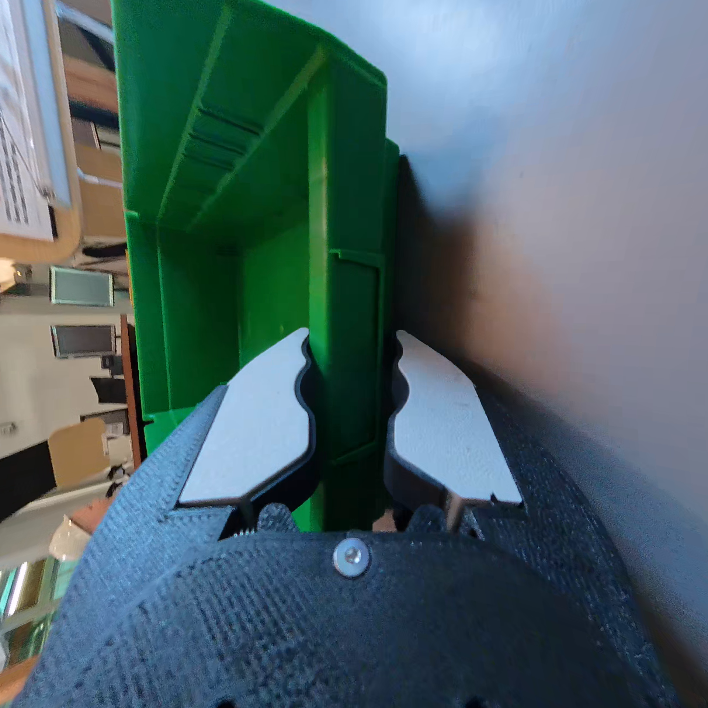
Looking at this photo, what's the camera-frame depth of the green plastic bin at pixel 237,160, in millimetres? 161 millimetres
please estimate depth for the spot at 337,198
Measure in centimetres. 9.7 centimetres
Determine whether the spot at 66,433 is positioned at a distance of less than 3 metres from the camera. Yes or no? yes
